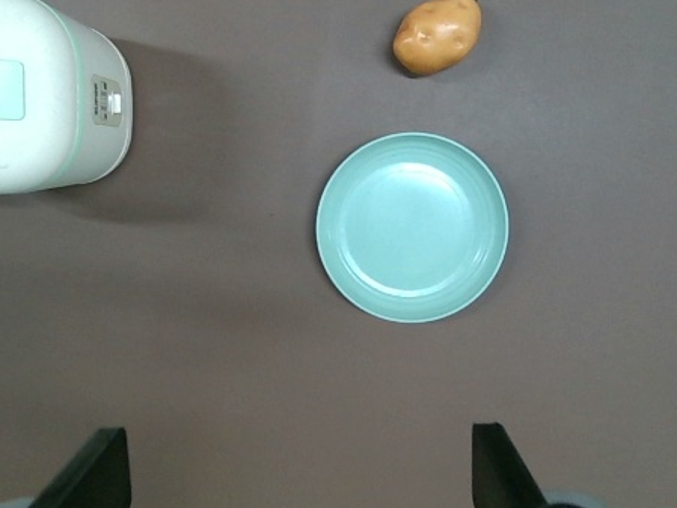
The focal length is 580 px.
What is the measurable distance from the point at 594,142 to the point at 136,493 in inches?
25.45

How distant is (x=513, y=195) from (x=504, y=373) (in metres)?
0.197

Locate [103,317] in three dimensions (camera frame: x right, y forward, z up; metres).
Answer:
(-0.262, 0.653, -0.070)

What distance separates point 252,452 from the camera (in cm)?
67.5

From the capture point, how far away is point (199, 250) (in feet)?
2.088

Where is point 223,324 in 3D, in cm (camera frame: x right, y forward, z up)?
(-12.7, 64.9, -7.8)

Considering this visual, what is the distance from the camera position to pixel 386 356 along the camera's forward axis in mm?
649

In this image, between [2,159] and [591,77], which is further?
[591,77]

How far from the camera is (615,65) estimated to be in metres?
0.588

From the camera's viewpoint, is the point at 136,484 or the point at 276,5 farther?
the point at 136,484

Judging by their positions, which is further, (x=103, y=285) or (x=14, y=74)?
(x=103, y=285)

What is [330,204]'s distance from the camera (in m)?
0.605

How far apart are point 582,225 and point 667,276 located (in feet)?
0.359

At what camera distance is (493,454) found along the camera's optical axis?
0.402 ft

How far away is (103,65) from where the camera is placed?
0.517 metres

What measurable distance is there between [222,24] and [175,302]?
11.93 inches

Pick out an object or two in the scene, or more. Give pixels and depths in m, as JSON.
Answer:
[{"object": "small silvery panel", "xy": [106, 101], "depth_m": 0.519}, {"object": "plate", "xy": [412, 226], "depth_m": 0.616}]

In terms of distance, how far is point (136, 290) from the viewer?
0.646m
